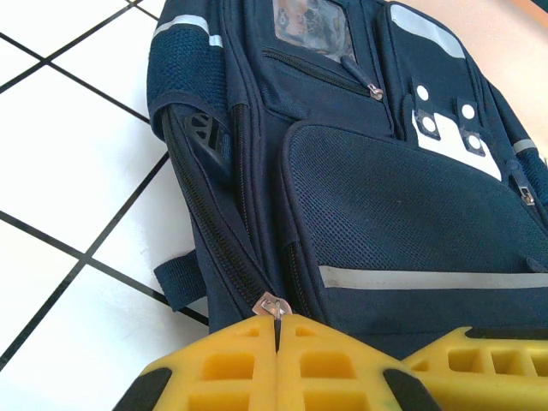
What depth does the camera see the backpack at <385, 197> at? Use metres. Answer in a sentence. The z-distance from the camera to the backpack at <385, 197> is 0.204 m.
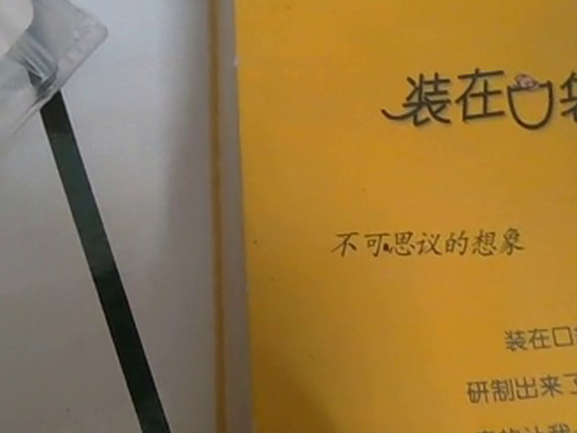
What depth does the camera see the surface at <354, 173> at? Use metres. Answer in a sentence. The z-distance from the camera to the surface at <354, 173> is 0.106 m.
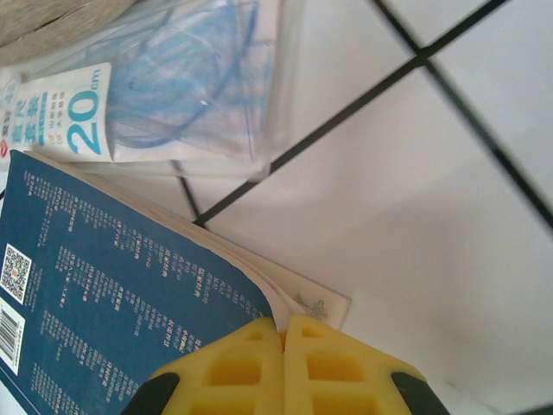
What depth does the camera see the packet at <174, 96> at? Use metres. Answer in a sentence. The z-distance from the camera to the packet at <174, 96> is 0.153 m.
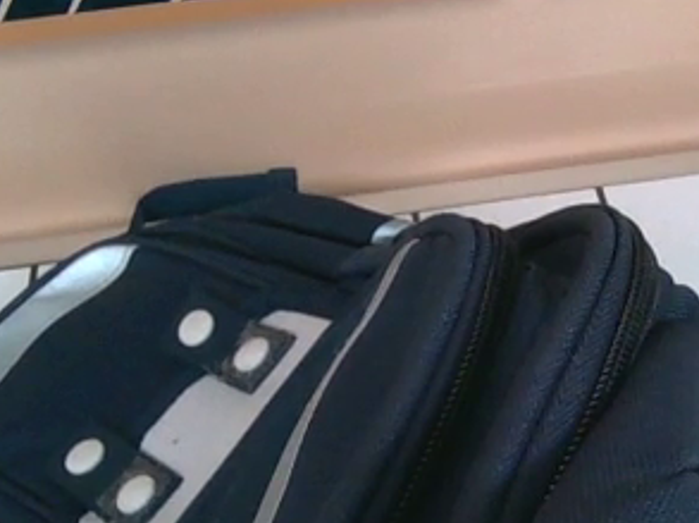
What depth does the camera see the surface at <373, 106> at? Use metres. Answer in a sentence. The z-distance from the camera to the surface at <373, 106> is 0.509 m.
